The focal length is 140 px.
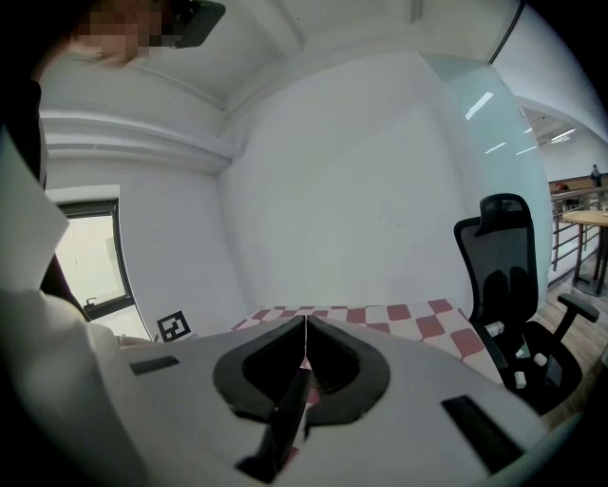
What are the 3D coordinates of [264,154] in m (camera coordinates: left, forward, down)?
(0.373, 1.139, -0.813)

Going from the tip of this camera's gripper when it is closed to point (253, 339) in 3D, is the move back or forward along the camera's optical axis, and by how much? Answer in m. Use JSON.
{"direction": "back", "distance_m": 0.039}

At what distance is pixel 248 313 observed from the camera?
5.286ft

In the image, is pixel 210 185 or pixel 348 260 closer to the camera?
pixel 348 260

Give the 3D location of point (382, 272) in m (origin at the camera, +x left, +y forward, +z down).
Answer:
(-0.518, 0.915, 0.182)

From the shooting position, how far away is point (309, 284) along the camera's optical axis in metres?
1.181

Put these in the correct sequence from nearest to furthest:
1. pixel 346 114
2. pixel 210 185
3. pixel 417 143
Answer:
pixel 417 143, pixel 346 114, pixel 210 185

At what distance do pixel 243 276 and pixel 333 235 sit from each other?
1.103 m

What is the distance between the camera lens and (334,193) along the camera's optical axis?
95.7 centimetres

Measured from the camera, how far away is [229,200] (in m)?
1.420

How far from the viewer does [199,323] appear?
1.064 meters

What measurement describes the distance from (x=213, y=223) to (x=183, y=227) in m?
0.340

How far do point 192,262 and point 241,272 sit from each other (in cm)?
53.0

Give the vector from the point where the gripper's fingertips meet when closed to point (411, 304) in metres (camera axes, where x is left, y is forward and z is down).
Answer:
(-0.354, 0.290, 0.141)

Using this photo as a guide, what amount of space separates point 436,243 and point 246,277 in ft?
5.571

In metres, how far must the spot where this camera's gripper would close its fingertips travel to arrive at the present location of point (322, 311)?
0.460

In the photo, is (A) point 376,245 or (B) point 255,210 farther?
(B) point 255,210

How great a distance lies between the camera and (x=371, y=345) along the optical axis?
0.206 feet

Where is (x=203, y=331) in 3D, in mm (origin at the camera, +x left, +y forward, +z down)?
(964, 1073, 804)

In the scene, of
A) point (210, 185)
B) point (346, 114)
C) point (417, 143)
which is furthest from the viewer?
point (210, 185)

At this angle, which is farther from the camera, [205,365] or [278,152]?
[278,152]

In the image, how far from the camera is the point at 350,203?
92.7cm

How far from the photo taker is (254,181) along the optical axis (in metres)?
1.234

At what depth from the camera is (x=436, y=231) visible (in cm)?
72.2

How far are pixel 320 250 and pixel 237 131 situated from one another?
1.535 m

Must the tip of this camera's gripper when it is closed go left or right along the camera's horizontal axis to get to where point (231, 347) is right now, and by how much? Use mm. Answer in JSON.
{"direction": "left", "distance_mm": 30}

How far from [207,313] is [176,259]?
1.925 ft
